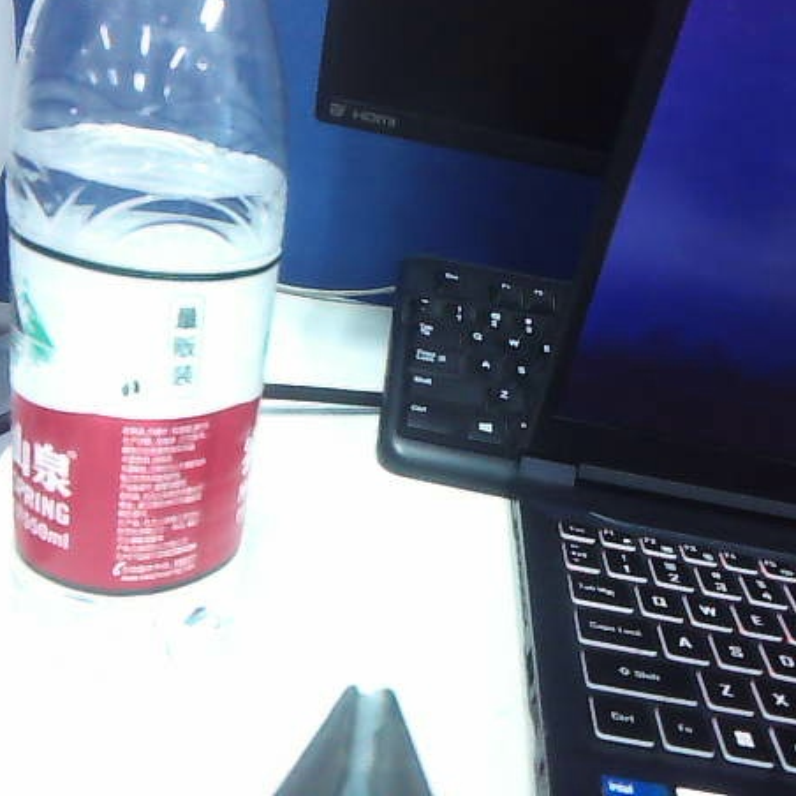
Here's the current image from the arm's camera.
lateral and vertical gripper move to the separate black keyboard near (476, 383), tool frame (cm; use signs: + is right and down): [2.1, 11.4]
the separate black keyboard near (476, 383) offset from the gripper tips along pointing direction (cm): 27.6
